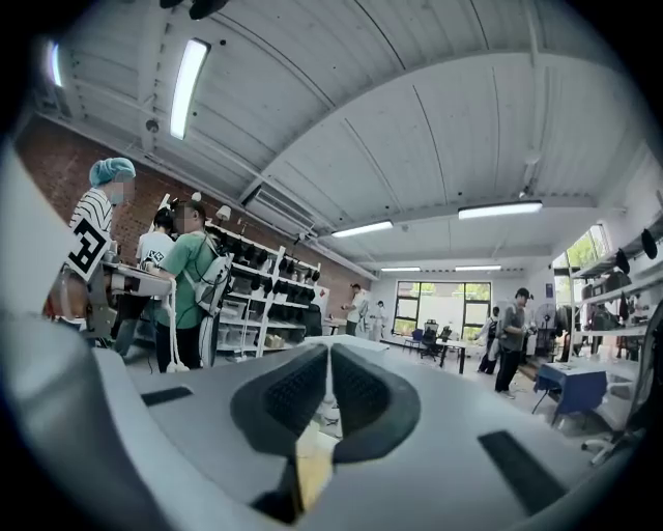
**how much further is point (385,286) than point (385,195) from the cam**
around 2.81 metres

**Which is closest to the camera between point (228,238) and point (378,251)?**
point (228,238)

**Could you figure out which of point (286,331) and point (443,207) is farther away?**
point (286,331)

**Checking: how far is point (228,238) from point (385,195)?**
around 2.56 metres

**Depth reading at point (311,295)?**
around 3.26 metres

